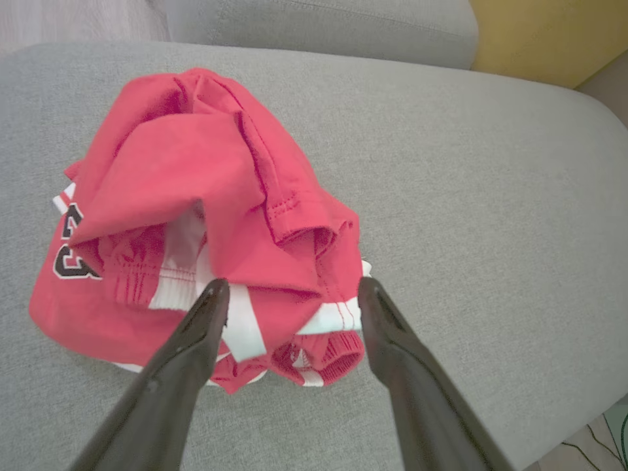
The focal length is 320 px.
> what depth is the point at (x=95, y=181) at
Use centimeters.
I'd estimate 15.4 cm.
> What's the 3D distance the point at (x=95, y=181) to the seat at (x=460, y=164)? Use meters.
Close to 0.444 m.
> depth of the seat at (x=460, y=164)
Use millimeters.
About 464 mm.
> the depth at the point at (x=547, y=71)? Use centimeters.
Roughly 72.1 cm from the viewpoint.
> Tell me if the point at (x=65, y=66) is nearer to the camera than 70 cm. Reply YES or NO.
YES.
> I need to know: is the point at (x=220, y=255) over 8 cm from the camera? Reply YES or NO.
YES.
